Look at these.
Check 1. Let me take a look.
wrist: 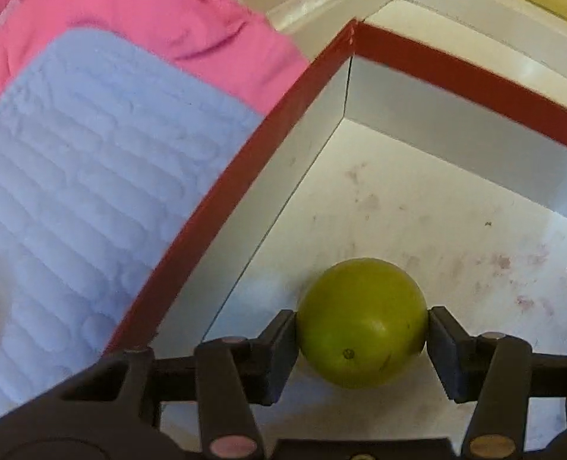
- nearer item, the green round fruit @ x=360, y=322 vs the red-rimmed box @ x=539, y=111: The green round fruit.
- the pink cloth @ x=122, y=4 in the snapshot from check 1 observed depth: 24 centimeters.
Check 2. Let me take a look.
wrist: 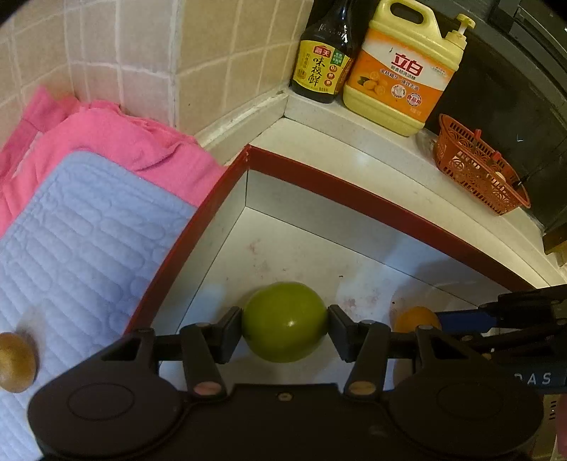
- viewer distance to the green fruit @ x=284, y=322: 13 centimeters.
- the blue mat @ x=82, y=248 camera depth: 17 centimeters.
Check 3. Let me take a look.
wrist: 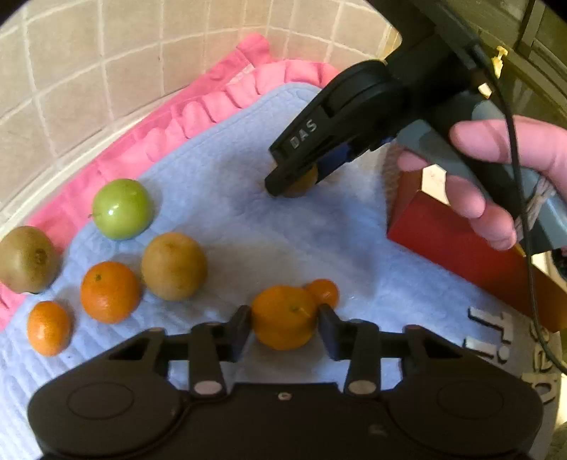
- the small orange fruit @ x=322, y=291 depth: 17 centimeters.
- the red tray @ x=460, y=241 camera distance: 19 centimeters.
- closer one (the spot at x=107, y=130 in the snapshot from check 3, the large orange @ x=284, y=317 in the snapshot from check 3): The large orange @ x=284, y=317 in the snapshot from check 3.
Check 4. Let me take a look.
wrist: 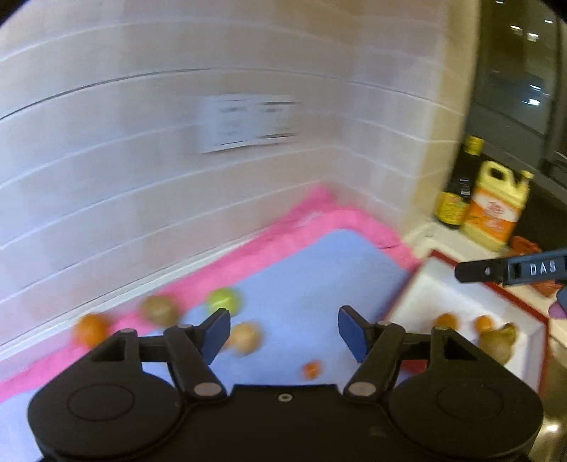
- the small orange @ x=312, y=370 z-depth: 31 centimeters.
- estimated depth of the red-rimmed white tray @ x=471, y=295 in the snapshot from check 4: 41 centimeters.
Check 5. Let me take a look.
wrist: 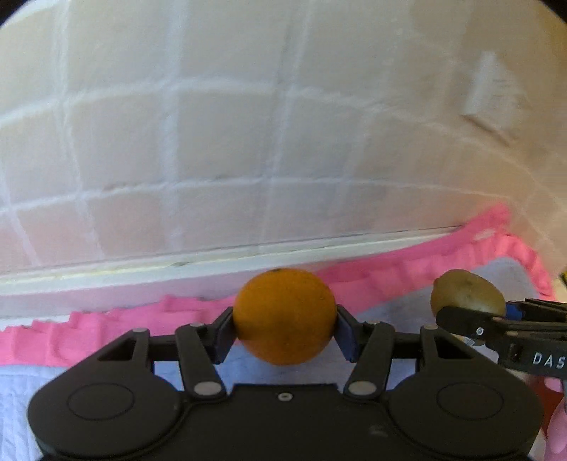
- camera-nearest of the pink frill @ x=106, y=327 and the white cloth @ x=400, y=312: The pink frill.
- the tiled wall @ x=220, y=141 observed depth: 17 centimeters.
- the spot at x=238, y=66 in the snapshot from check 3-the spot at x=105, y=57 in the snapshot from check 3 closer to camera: The spot at x=105, y=57 in the snapshot from check 3.
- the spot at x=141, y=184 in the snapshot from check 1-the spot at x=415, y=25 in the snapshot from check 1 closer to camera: The spot at x=141, y=184 in the snapshot from check 1.
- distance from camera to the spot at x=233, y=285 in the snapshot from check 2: 19 centimeters.
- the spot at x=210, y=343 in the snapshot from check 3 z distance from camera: 8 centimeters.
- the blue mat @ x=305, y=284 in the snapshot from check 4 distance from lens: 45 centimeters.
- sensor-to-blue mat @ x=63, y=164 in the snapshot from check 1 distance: 23 centimeters.
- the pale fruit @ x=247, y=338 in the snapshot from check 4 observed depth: 33 centimeters.
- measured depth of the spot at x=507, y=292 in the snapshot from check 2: 18 centimeters.
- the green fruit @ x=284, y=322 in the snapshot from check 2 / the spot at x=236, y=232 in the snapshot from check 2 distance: 10 centimeters.
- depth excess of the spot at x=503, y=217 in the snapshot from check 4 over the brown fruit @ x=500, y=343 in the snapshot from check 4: 22 centimeters.
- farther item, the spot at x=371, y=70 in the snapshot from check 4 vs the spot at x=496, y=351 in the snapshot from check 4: The spot at x=371, y=70 in the snapshot from check 4.
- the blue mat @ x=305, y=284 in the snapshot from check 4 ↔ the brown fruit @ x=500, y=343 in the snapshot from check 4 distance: 35 centimeters.
